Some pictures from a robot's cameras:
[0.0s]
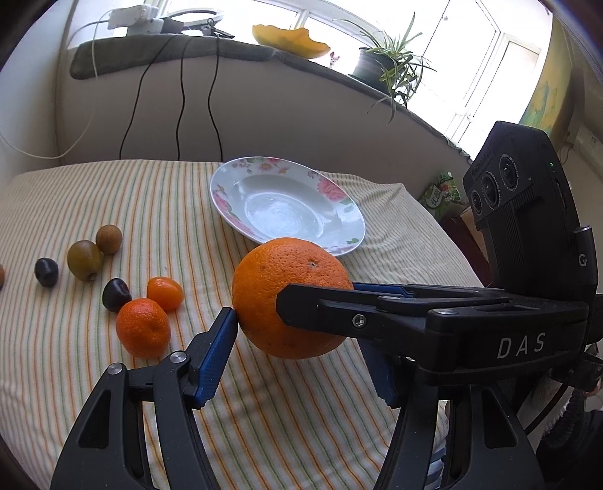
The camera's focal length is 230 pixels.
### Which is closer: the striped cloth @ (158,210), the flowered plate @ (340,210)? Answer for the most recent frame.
The striped cloth.

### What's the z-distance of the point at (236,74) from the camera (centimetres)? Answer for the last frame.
33.2 centimetres.

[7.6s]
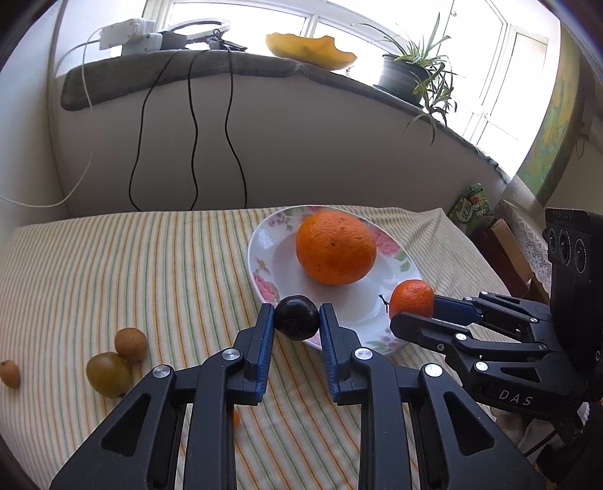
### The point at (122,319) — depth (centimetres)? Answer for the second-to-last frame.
10.0 centimetres.

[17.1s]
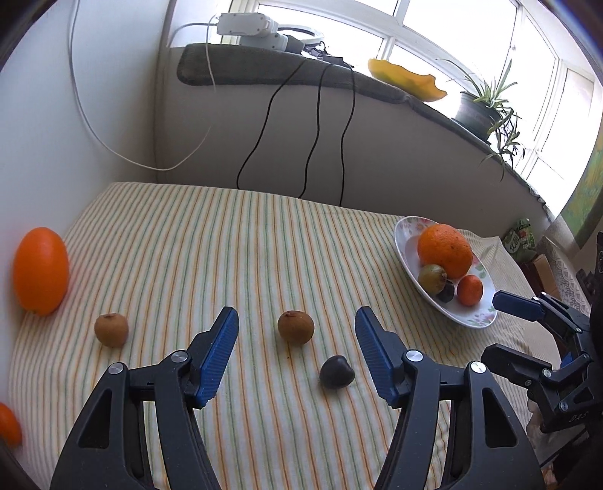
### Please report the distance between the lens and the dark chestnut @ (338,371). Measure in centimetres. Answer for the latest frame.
13.8 centimetres.

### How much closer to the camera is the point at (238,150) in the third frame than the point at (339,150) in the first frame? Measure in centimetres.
17.6 centimetres.

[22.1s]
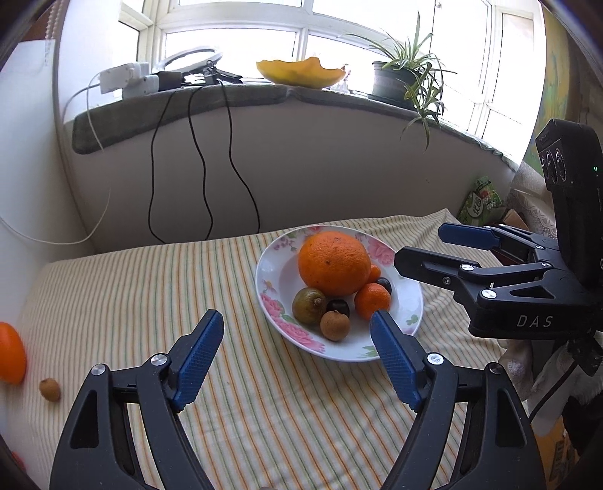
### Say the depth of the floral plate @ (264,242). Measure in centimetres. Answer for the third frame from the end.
20.7 centimetres.

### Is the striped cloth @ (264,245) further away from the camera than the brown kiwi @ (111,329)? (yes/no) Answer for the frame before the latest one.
Yes.

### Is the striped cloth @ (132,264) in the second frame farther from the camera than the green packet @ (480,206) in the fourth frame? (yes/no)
No.

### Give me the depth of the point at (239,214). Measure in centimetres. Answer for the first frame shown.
22.2 centimetres.

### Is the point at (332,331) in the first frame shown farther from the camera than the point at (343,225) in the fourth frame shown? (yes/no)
No.

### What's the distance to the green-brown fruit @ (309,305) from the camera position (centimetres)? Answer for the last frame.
19.4 centimetres.

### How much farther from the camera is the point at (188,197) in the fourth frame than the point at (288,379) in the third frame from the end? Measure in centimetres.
23.7 centimetres.

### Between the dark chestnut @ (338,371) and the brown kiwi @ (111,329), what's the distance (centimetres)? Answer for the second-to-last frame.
15.7 centimetres.

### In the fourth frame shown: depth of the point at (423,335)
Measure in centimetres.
21.6 centimetres.

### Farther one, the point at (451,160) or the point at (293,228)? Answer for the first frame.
The point at (451,160).

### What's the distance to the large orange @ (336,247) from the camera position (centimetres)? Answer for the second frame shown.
18.1 centimetres.

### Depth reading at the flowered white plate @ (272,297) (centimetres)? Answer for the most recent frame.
20.8 centimetres.

